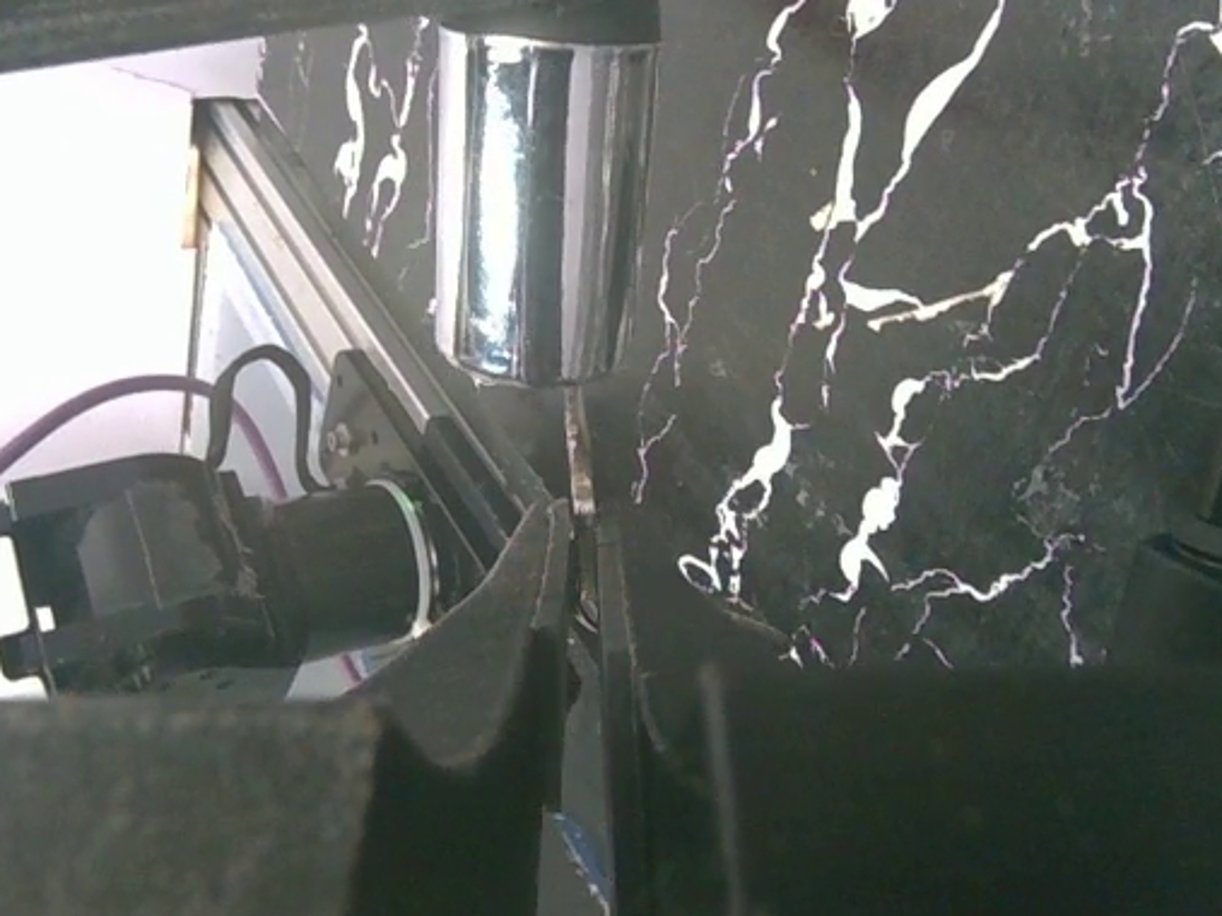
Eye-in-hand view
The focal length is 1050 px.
Prompt: Before I do anything, I need to know how wide the cylinder located at [545, 73] is. Measure in centimeters. Answer in a sentence.
Response: The breadth of the cylinder located at [545, 73] is about 2.3 cm.

Prompt: Need the cylinder located at [545, 73]'s length. Measure in centimeters. Answer in a sentence.
Response: The object referred to as the cylinder located at [545, 73] is roughly 4.0 cm long.

Prompt: At what distance from the camera does the cylinder located at [545, 73] appear (centimeters)? Answer in a sentence.
Response: The range from the camera to the cylinder located at [545, 73] is 10.7 cm.

